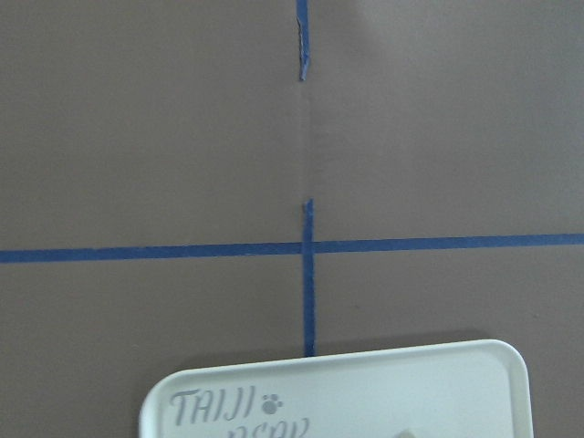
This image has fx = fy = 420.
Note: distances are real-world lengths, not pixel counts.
[INFO] point (165, 118) to point (300, 416) dist: 26.3 centimetres.
[INFO] farther of point (300, 416) and point (570, 61): Point (570, 61).
[INFO] distance from camera to point (308, 14): 37.5 centimetres.
[INFO] Distance (point (361, 187), point (562, 46)): 24.9 centimetres.
